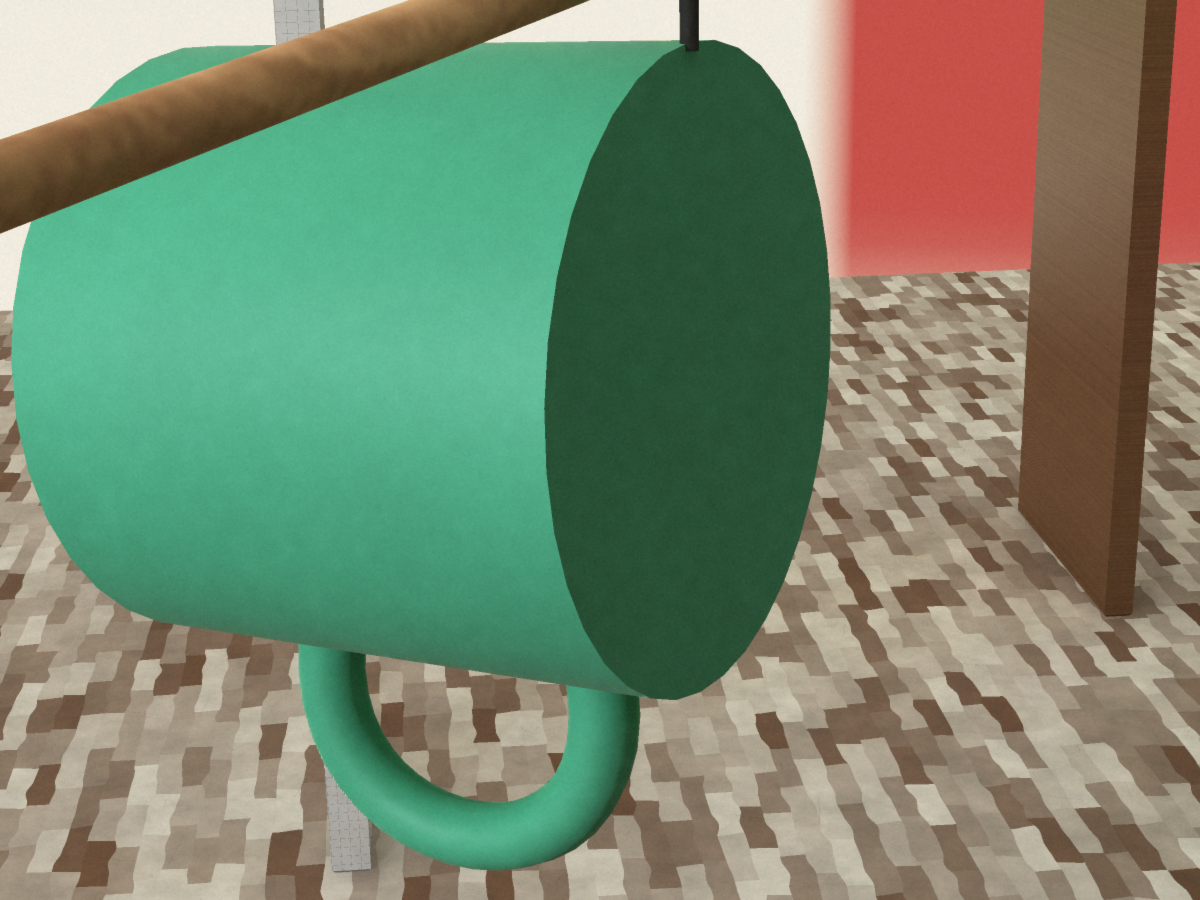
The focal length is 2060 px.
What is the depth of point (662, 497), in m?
0.254
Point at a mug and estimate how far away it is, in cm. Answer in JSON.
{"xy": [450, 395], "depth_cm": 23.1}
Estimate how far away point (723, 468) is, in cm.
26.9
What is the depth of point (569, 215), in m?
0.228
